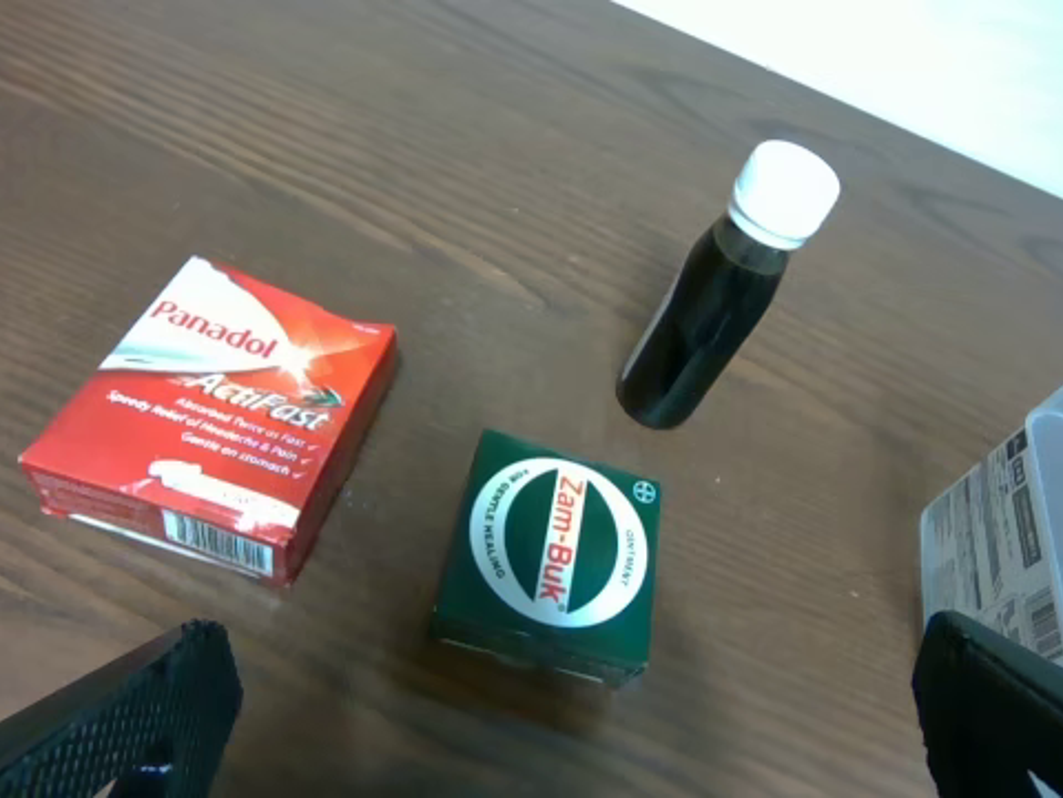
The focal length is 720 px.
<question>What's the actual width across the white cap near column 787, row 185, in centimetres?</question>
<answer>roughly 3 cm</answer>
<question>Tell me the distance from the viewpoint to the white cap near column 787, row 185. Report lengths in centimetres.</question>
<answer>Estimated at 22 cm.</answer>
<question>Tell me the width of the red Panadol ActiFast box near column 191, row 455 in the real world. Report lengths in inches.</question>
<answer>That'd be about 3 in.</answer>
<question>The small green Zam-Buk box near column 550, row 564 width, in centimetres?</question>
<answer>That'd be about 6 cm.</answer>
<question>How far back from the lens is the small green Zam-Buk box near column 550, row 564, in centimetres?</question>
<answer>Close to 21 cm.</answer>
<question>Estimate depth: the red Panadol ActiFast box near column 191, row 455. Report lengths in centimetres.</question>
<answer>Its depth is about 19 cm.</answer>
